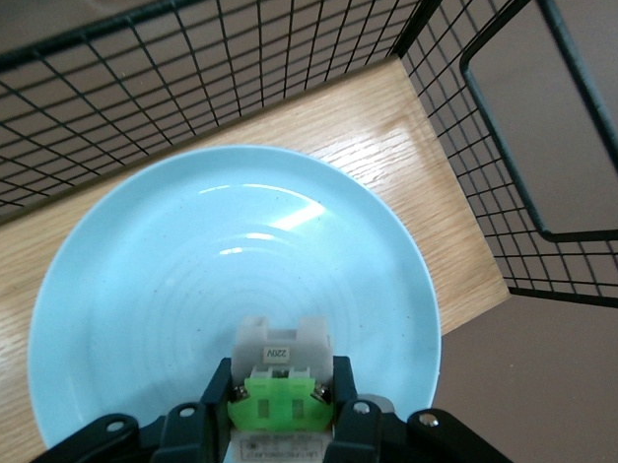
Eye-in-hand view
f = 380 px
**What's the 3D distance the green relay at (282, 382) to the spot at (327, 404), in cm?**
1.7 centimeters.

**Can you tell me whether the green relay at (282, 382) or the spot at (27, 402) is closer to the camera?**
The green relay at (282, 382).

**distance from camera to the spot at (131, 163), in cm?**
19.2 centimeters.

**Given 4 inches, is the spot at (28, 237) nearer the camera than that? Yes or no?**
No.

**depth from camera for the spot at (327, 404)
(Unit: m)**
0.125 meters.

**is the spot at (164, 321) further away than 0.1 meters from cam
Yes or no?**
Yes.

